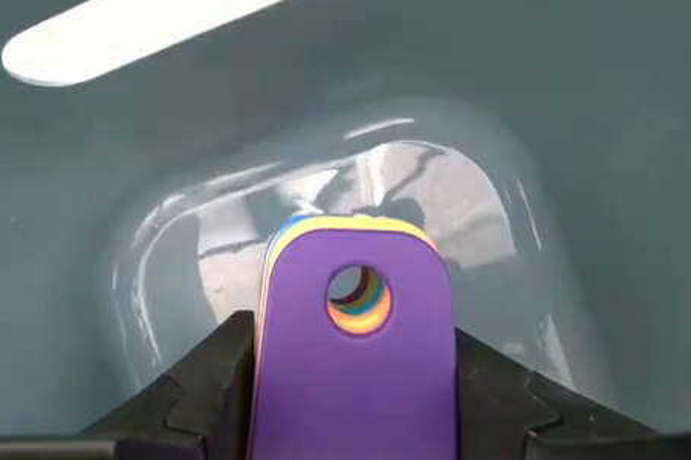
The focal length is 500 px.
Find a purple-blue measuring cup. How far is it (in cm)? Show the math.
Position in the image: (356, 407)
Edges: (256, 366), (456, 366)
Size in pixels = 456 - 256 = 200 px
Real size: about 3.2 cm
Depth = focal length * real size / size in pixels = 500 * 3.2 / 200 = 8.0 cm
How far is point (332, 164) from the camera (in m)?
0.170
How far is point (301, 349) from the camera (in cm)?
8.1
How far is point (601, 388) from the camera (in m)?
0.152
